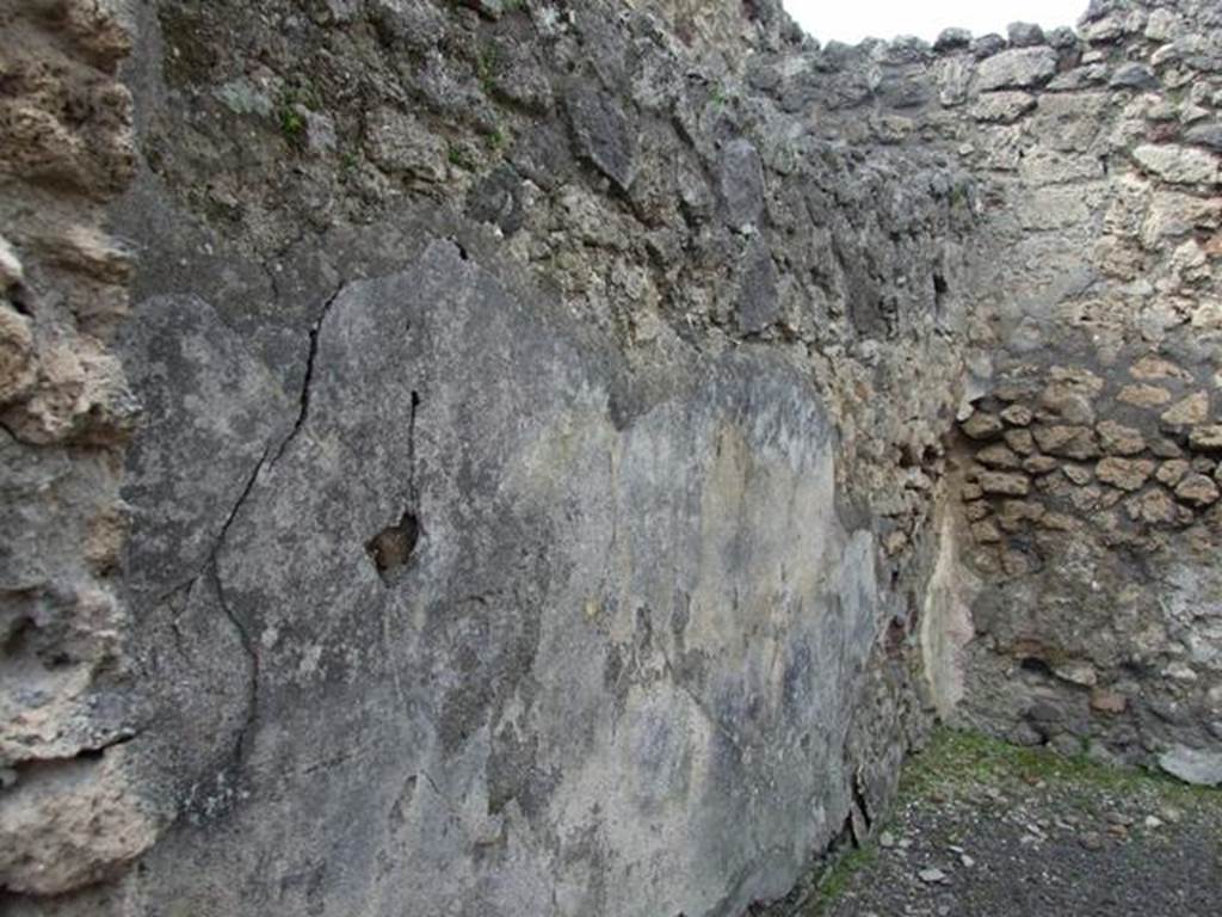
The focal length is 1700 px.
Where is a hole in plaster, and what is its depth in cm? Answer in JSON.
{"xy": [394, 547], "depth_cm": 325.4}
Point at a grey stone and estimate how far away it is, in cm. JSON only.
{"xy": [603, 135], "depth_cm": 376.5}
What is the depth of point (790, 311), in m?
4.61
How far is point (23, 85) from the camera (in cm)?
263.9
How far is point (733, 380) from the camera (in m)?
4.27
